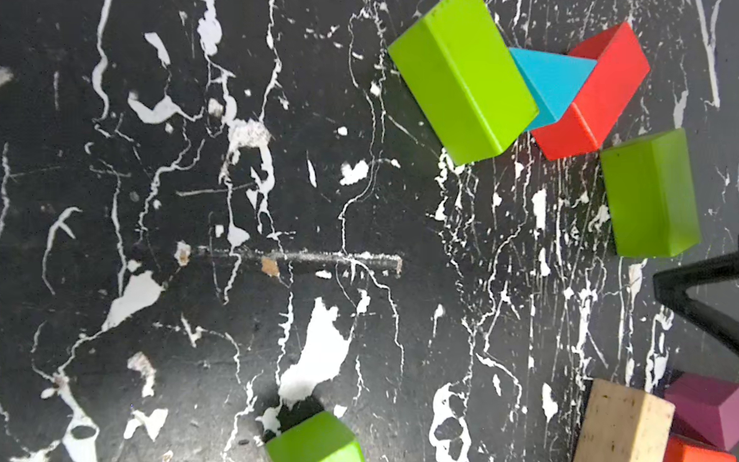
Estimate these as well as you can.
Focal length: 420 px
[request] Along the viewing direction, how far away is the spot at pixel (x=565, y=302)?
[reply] approximately 24.1 centimetres
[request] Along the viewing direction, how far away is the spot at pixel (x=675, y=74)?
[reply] approximately 29.6 centimetres
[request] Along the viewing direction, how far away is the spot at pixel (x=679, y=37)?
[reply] approximately 30.0 centimetres
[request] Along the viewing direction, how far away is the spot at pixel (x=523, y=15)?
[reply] approximately 23.3 centimetres
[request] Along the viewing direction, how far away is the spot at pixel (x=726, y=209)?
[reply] approximately 32.3 centimetres
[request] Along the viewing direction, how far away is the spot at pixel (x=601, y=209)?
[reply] approximately 25.8 centimetres
